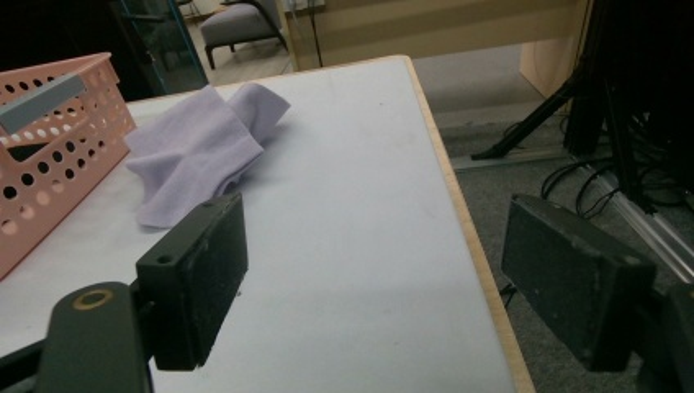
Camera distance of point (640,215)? Approx. 1014 millimeters.
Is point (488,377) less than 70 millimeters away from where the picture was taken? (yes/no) No.
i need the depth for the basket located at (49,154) Approx. 254 millimeters.
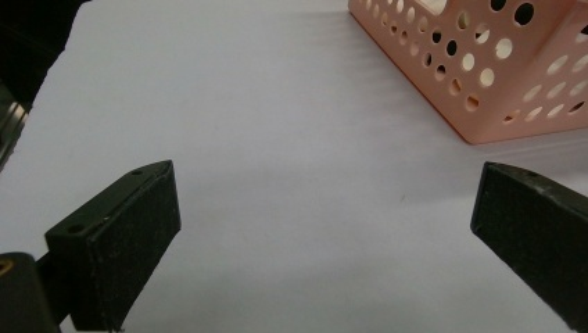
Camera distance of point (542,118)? Approx. 167 millimeters.
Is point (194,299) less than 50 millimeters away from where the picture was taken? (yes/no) No.
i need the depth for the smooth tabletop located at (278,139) Approx. 167 millimeters.
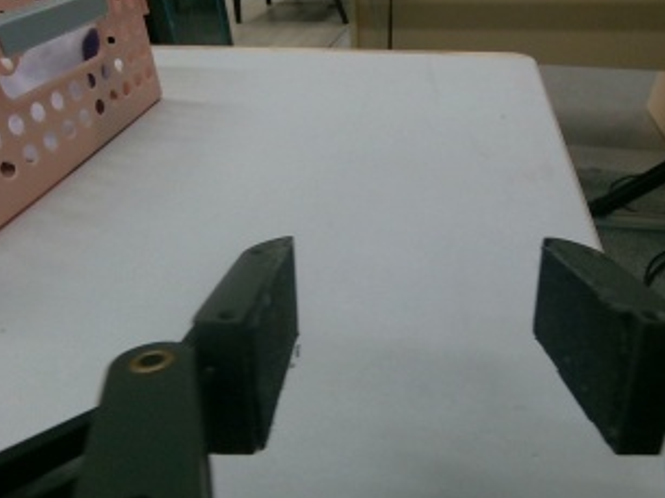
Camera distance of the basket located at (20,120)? Approx. 244 millimeters.
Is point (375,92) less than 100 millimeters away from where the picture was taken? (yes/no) No.
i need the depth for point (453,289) Approx. 180 millimeters.
